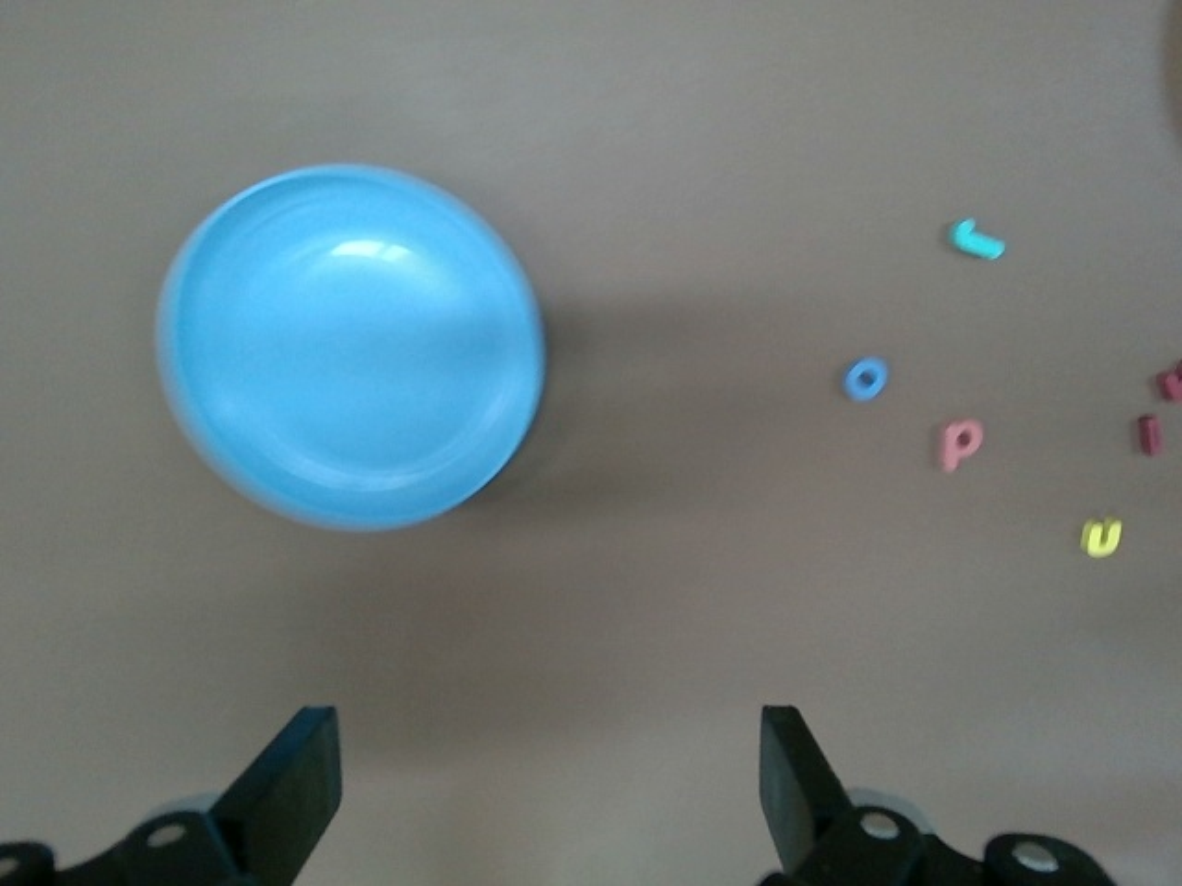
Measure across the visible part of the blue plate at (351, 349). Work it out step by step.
Real size ≈ 19.8 cm
Edges: (216, 212), (486, 482)
Size in the image = √((486 - 216)² + (482 - 212)²) = 382 px
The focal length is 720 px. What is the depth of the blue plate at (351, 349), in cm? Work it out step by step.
Depth = focal length × real size / size in the image = 720 × 19.8 / 382 = 37.3 cm
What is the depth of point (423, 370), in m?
0.412
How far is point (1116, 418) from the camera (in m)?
0.477
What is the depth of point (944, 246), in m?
0.427
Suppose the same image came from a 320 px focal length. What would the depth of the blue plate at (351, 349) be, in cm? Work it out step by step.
Depth = focal length × real size / size in the image = 320 × 19.8 / 382 = 16.6 cm
